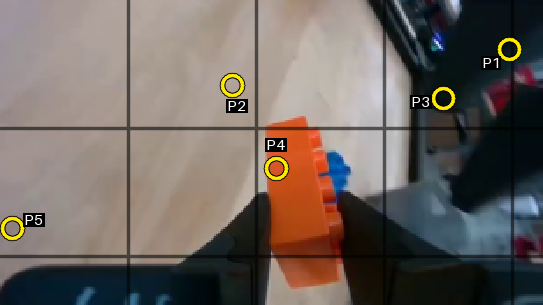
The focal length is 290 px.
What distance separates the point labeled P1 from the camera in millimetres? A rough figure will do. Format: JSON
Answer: {"result_mm": 77}
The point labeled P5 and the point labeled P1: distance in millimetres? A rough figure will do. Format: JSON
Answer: {"result_mm": 196}
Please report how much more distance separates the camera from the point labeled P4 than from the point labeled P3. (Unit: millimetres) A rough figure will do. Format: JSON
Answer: {"result_mm": 27}
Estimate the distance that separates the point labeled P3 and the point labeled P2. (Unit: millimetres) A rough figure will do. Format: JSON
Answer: {"result_mm": 184}
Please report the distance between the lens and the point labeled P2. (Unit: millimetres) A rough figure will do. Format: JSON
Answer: {"result_mm": 244}
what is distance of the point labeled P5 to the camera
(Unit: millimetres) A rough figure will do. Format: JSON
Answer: {"result_mm": 129}
